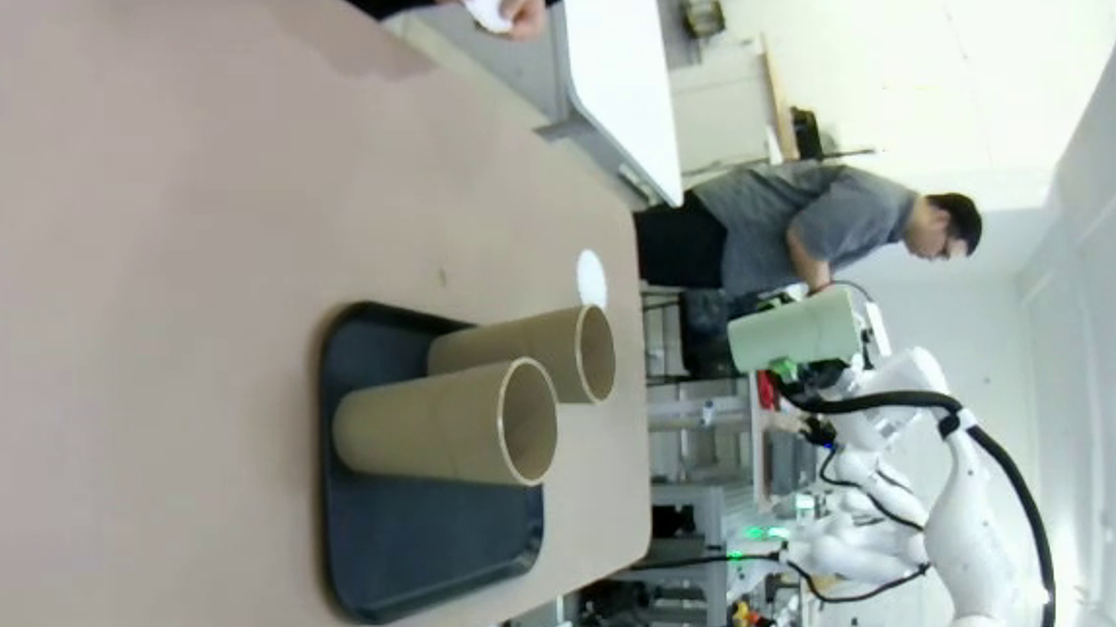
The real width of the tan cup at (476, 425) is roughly 7 cm.
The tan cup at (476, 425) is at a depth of 46 cm.
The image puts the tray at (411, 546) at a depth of 61 cm.
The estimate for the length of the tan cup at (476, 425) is 17 cm.
